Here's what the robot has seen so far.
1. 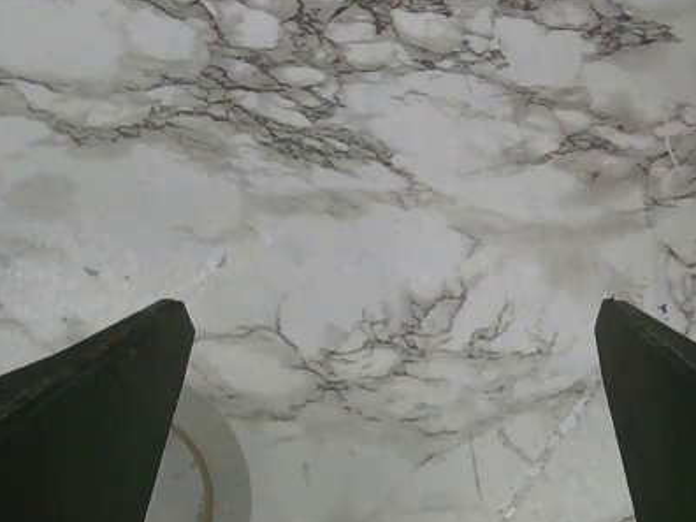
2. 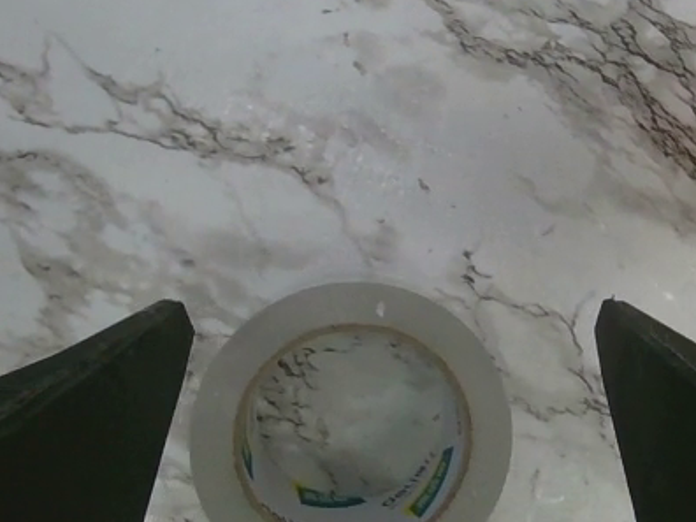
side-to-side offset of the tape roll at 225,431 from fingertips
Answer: Left 6 centimetres
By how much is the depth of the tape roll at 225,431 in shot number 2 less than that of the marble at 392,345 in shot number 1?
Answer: 11 centimetres
